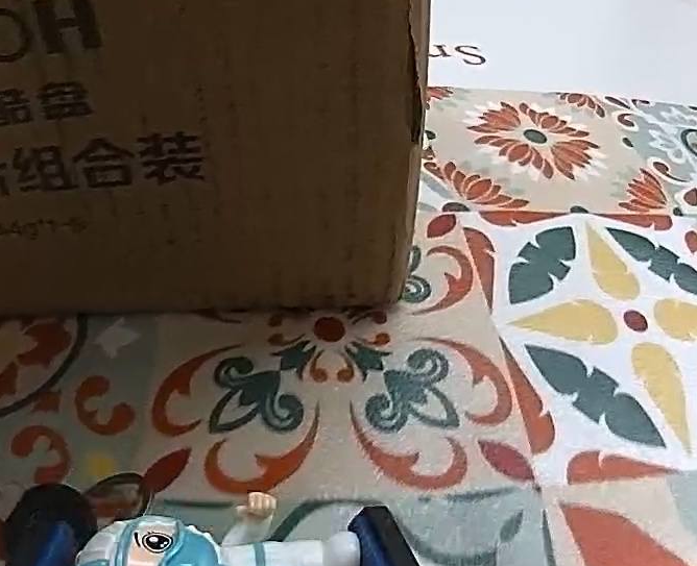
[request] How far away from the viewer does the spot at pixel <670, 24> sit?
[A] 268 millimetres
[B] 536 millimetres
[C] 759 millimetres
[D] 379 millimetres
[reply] [D]
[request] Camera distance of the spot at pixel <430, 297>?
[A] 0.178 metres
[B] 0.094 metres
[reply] [A]
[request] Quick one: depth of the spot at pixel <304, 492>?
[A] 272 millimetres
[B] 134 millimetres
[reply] [B]
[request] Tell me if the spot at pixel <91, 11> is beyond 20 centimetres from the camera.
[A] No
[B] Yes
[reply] [A]
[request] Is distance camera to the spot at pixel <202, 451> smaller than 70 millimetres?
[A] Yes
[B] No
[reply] [B]
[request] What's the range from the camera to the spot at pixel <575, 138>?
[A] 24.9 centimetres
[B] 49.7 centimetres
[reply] [A]
